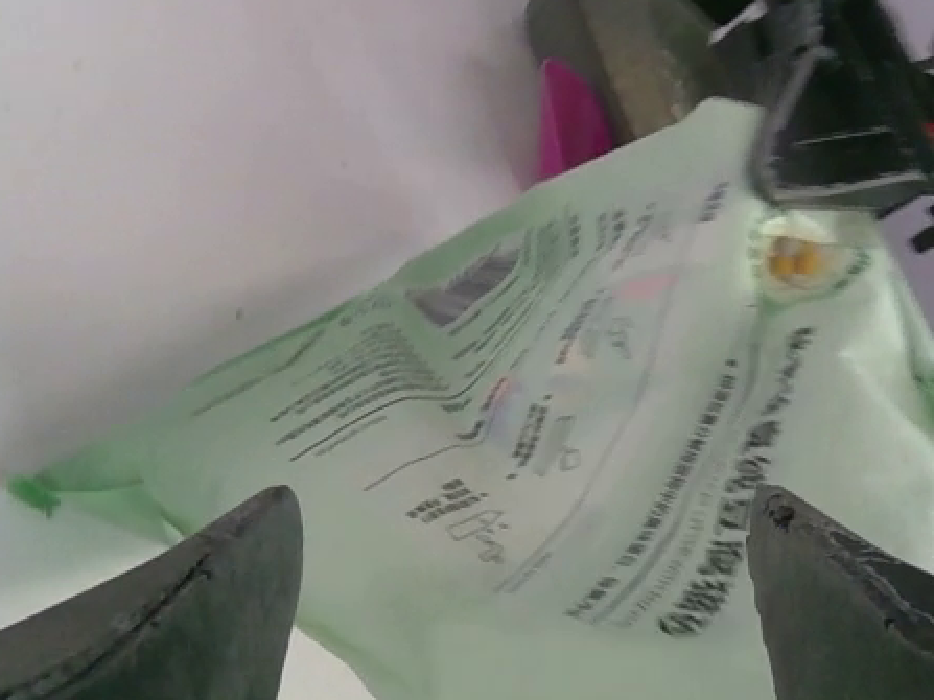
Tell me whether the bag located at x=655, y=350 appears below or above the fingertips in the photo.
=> above
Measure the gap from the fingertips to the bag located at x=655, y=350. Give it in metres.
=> 0.149
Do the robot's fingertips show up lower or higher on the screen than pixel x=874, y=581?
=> higher
